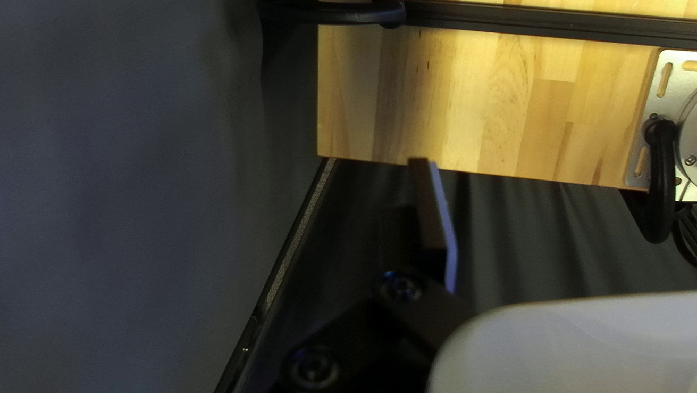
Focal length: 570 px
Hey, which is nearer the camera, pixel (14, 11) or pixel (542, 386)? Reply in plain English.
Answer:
It's pixel (542, 386).
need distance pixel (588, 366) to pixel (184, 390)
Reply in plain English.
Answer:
I'd say 21.2 inches.
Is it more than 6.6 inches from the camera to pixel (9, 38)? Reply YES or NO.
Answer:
YES.
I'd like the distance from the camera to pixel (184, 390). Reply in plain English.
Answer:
The depth is 21.5 inches.
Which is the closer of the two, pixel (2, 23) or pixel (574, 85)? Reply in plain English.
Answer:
Pixel (2, 23), it seems.
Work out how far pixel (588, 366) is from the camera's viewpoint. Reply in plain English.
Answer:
2.7 inches or so.
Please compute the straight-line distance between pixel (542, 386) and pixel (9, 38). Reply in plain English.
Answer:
They're about 12.8 inches apart.
